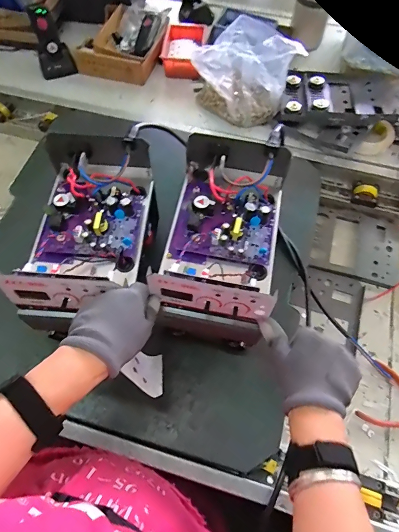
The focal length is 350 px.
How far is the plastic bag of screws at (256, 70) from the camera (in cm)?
71.6
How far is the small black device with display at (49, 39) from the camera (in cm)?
82.3
